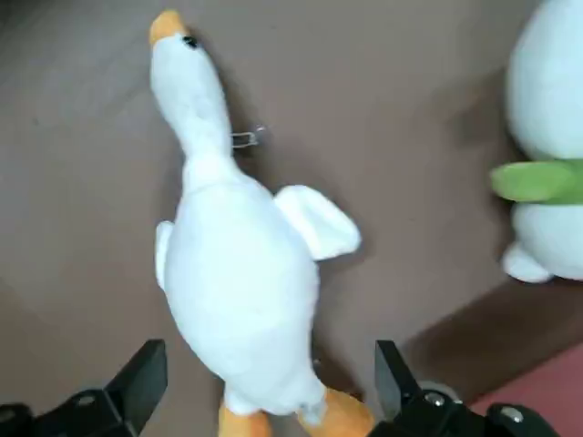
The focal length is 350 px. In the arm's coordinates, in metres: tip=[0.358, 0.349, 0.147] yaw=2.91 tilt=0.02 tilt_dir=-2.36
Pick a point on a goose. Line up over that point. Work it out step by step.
Goose: pixel (238, 292)
Spot straight below the gripper: (278, 296)
Error right in the picture ~ -0.025 m
Error up in the picture ~ 0.004 m
Picture right, in the arm's axes = (cos(yaw), sin(yaw)) = (cos(2.91), sin(2.91)) = (-0.973, 0.230)
Picture up, in the arm's axes = (-sin(yaw), cos(yaw)) = (-0.230, -0.973)
Move = error right * picture right + error up * picture up = -0.025 * (-0.973, 0.230) + 0.004 * (-0.230, -0.973) = (0.023, -0.010) m
New position = tip + move = (0.358, 0.349) + (0.023, -0.010) = (0.381, 0.339) m
Distance to move = sqrt(0.023**2 + (-0.010)**2) = 0.025 m
Lined up to begin with (within 0.02 m)? 0.025 >= 0.02, so no
